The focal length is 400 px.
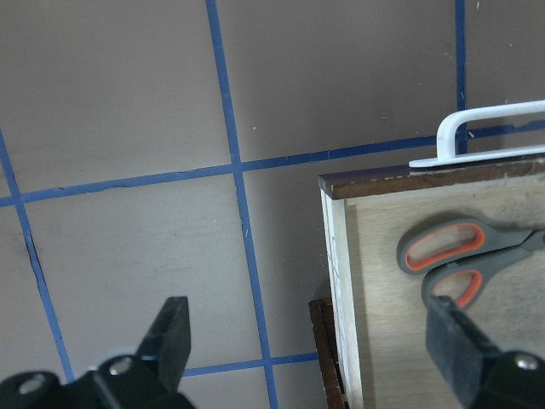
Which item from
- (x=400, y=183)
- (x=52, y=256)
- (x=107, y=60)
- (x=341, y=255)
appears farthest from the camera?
(x=52, y=256)

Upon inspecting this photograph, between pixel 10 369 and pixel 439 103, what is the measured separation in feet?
1.870

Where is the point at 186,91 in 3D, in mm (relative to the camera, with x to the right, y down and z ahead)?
(-93, -113, 400)

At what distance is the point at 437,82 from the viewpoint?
0.403 meters

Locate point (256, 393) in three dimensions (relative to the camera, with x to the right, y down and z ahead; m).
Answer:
(-0.027, 0.229, 0.481)

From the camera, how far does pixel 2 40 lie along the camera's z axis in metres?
0.385

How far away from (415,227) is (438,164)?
0.071 metres

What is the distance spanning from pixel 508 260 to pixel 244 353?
0.989 feet

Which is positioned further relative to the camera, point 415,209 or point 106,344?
point 106,344

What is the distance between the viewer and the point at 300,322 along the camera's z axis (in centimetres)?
46.0

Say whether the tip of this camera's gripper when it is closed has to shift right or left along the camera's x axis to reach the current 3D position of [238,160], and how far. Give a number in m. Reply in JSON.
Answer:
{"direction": "left", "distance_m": 0.054}

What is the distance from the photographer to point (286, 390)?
0.481 metres

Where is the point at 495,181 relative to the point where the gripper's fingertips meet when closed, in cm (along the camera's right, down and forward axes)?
(12.3, -5.3, 8.7)

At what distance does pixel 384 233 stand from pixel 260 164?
0.160 meters

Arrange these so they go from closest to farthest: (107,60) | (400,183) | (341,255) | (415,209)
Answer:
(400,183)
(341,255)
(415,209)
(107,60)

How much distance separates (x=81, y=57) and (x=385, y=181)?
326 mm

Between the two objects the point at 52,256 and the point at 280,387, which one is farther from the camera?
the point at 280,387

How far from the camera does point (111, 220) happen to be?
428 millimetres

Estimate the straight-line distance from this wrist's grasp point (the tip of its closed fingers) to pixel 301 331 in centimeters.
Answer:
32.4

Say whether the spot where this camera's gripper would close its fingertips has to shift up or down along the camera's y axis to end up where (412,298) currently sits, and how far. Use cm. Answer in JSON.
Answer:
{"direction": "down", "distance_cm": 3.8}

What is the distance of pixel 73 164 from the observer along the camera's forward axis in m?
0.414

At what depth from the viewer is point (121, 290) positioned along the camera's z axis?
447 millimetres

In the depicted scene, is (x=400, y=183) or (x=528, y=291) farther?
(x=528, y=291)

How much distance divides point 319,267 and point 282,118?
0.169m

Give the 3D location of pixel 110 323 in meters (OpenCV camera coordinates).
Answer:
(-0.194, 0.137, 0.456)

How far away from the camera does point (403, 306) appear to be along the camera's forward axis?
32.5 centimetres

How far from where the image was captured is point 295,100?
404 millimetres
